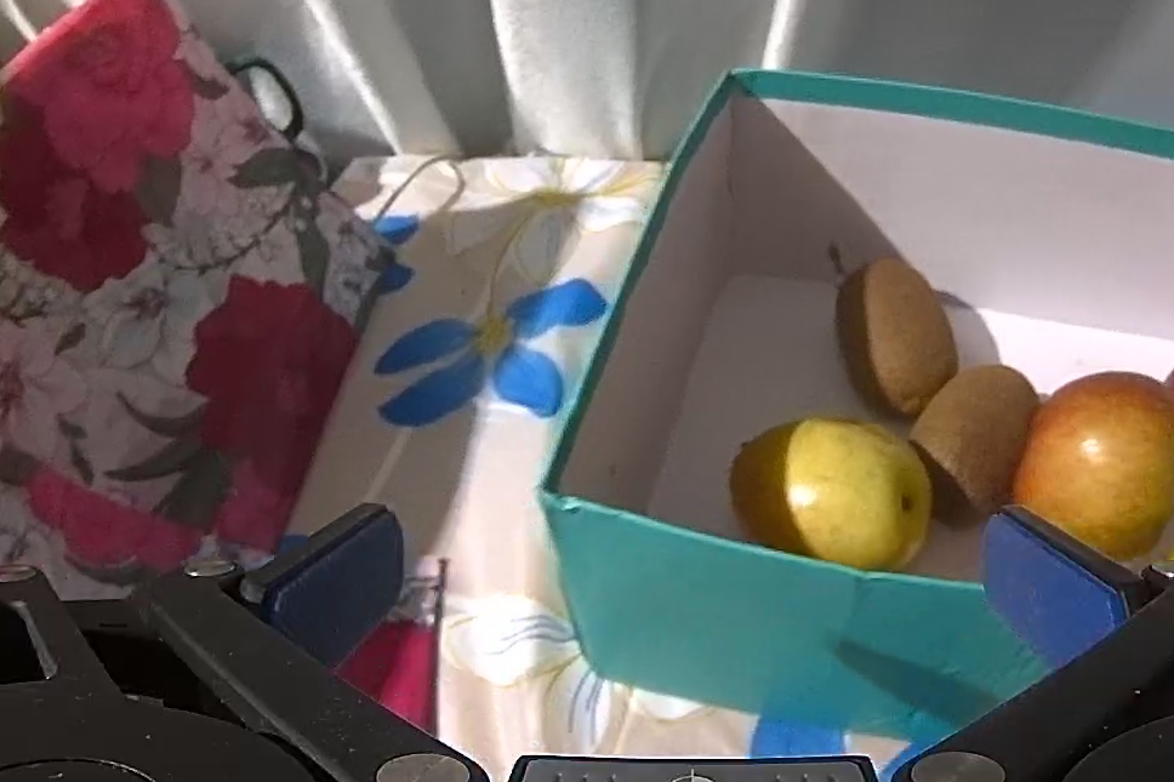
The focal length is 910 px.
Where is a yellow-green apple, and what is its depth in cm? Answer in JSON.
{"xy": [839, 495], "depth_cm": 26.8}
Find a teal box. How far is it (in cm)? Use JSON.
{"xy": [748, 610], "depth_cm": 21.7}
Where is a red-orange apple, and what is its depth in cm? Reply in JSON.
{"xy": [1106, 458], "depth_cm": 26.3}
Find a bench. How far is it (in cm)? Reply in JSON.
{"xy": [473, 340], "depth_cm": 39.6}
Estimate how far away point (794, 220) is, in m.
0.39
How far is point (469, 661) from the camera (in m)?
0.29
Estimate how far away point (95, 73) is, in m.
0.28
